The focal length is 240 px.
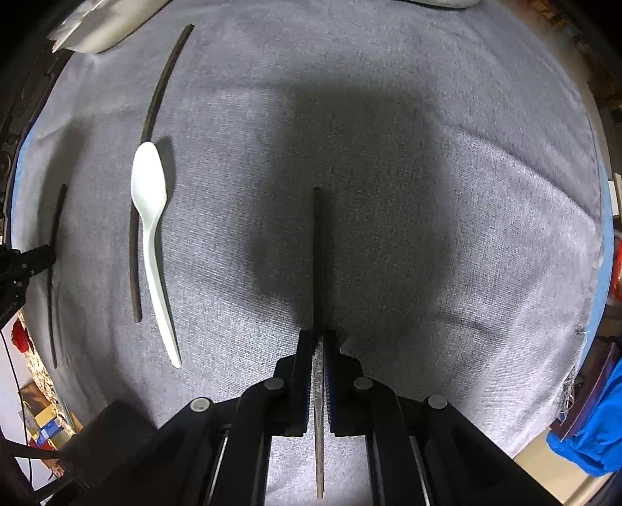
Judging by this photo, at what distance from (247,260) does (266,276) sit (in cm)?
1.4

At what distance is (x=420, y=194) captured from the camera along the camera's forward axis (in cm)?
11.3

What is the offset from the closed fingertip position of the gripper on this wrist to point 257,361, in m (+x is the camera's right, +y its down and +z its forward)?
(-0.035, 0.016, 0.003)

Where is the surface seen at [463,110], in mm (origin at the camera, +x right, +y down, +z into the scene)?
(94, -103, 103)

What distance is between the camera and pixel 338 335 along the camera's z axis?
127 mm

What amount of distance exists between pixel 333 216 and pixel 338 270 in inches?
1.07

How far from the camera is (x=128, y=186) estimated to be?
0.12 m

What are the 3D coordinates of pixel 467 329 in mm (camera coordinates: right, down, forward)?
(94, 34, 123)

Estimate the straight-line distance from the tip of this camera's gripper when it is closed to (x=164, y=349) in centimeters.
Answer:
10.6

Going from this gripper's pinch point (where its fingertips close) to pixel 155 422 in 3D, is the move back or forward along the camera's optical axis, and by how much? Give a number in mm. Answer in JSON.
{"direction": "forward", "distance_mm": 21}

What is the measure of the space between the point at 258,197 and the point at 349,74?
94 millimetres

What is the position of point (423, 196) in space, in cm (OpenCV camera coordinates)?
(5.8, -4.1, 11.3)

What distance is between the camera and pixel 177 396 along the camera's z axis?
0.464 ft

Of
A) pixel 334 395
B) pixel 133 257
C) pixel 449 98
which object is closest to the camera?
pixel 334 395

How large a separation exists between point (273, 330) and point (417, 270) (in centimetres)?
8.5

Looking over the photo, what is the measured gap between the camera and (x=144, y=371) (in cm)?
14.1

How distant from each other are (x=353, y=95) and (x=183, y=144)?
0.10 meters

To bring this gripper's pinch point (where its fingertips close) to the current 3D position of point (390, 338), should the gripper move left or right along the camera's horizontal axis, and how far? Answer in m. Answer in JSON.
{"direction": "right", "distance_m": 0.041}

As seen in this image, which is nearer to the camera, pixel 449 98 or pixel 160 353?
pixel 449 98

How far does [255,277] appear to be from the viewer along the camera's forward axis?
0.12 metres

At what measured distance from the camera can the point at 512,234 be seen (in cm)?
11.3

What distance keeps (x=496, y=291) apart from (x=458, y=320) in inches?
1.28

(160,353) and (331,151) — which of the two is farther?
(160,353)

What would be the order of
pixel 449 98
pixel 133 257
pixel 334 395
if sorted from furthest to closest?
pixel 133 257 → pixel 449 98 → pixel 334 395

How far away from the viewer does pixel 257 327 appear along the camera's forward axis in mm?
128

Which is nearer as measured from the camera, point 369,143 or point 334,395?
point 334,395

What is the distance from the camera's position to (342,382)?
0.08 meters
